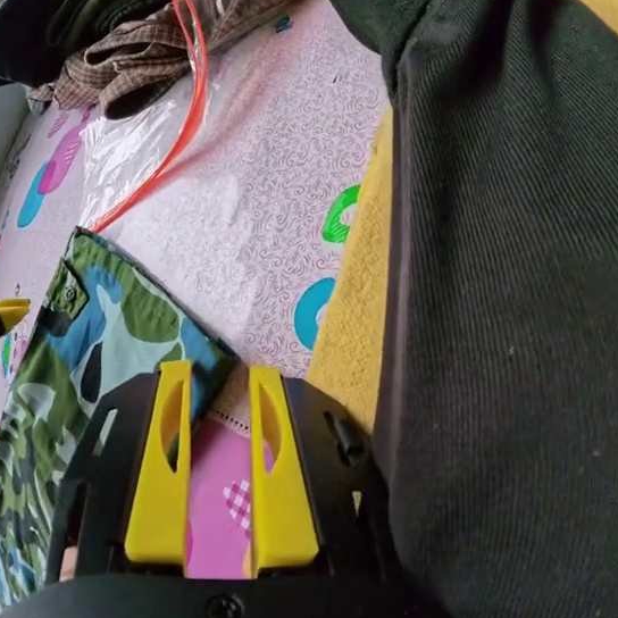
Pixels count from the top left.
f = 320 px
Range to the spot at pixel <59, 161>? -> 435mm.
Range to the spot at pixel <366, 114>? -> 225mm.
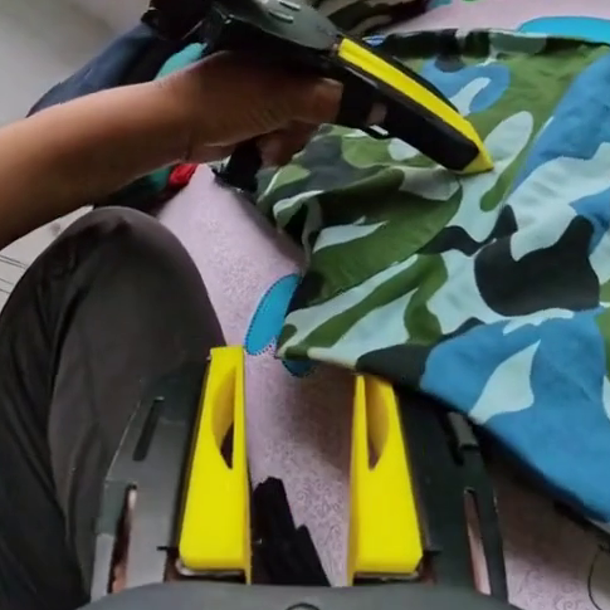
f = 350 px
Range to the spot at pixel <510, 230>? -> 186mm.
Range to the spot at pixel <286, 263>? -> 335mm.
